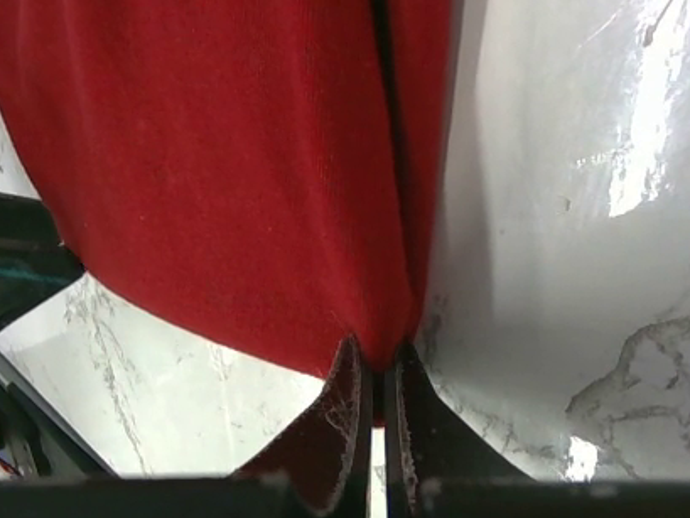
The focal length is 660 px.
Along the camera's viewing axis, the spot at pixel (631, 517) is 31 millimetres out.
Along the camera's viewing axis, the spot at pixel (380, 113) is 120 millimetres out.
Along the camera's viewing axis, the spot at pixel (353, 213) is 125 millimetres out.
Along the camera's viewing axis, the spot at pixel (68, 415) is 398 millimetres out.
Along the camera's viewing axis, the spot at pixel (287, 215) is 151 millimetres out.
